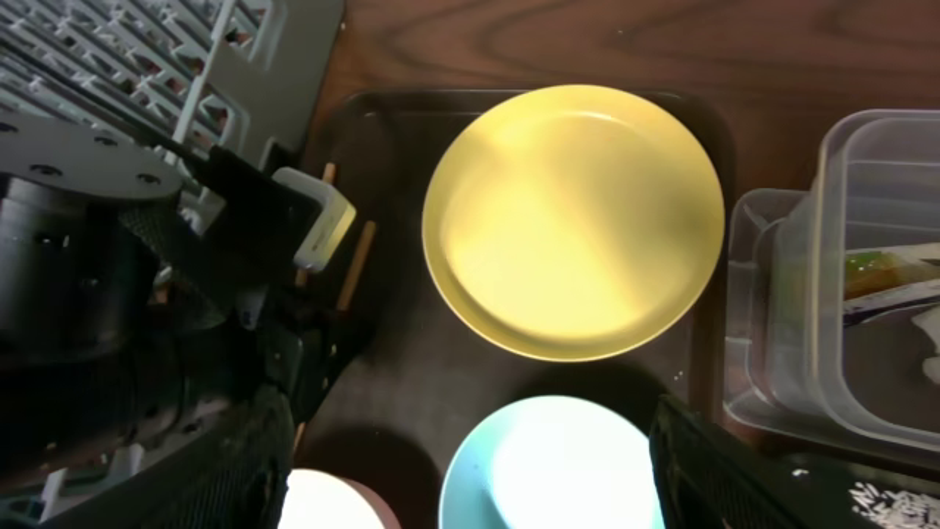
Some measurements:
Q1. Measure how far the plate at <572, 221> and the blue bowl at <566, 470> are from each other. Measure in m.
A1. 0.153

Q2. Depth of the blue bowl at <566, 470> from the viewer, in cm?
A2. 27.2

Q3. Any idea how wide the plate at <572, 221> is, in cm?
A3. 18.6

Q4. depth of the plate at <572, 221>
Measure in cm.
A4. 31.4

